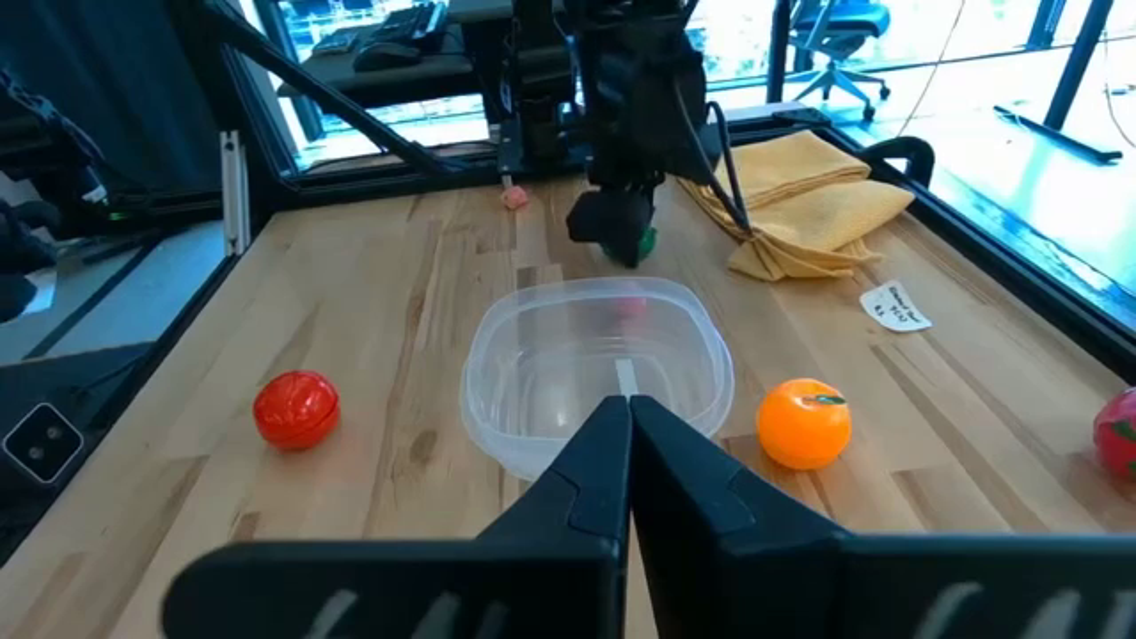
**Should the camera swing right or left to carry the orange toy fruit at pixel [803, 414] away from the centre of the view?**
left

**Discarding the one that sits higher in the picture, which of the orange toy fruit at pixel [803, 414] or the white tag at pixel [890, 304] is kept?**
the orange toy fruit

